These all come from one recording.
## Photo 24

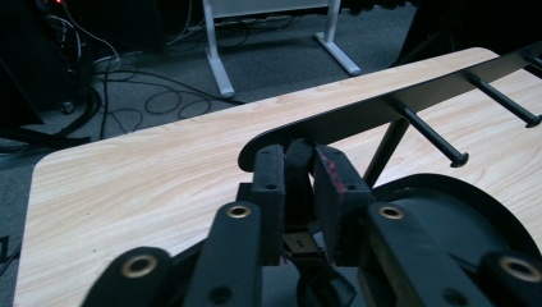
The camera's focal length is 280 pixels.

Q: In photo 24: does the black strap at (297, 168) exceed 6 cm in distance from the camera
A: Yes
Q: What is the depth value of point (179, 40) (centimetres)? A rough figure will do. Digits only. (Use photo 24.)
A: 175
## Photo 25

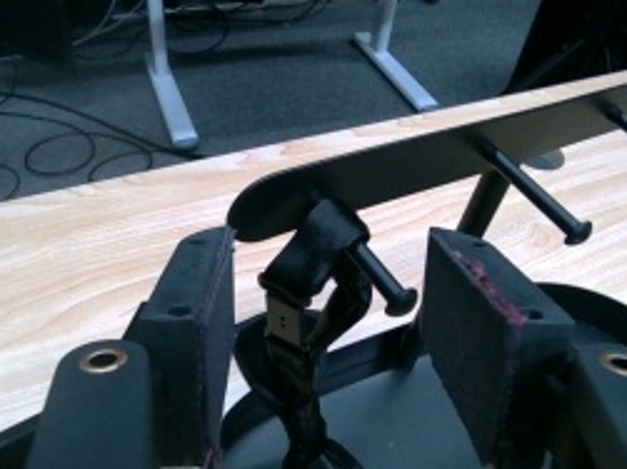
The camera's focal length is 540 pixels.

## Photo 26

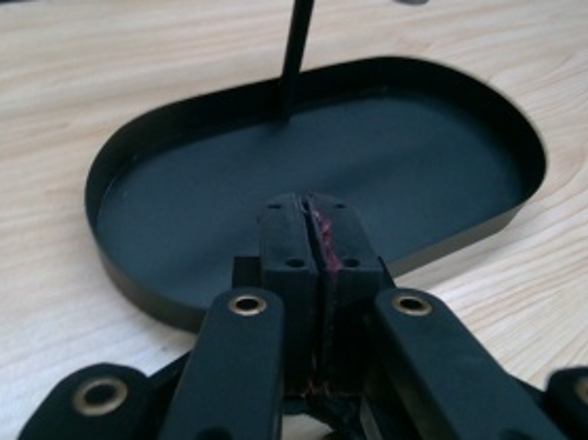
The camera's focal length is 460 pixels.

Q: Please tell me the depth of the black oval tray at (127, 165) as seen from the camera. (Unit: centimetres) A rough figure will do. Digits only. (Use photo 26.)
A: 28
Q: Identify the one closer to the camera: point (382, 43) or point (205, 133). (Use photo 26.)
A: point (205, 133)
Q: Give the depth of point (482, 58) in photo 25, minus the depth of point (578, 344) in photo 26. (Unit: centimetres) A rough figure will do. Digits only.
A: 167
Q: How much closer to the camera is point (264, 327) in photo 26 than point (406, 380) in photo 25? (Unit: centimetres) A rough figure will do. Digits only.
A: 26
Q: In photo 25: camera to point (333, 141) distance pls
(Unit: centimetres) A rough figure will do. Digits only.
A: 48
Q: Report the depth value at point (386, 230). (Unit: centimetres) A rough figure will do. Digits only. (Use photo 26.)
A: 28
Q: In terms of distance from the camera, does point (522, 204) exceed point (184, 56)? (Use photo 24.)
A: No
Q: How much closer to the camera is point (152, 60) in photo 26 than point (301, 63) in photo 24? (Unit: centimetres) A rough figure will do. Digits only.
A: 127
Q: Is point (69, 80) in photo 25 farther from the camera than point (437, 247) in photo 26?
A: Yes
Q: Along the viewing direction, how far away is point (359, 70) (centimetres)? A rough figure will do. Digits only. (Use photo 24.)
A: 157
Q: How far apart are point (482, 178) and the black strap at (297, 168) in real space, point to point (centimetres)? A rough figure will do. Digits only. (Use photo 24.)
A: 36
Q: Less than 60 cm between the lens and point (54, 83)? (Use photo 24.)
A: No
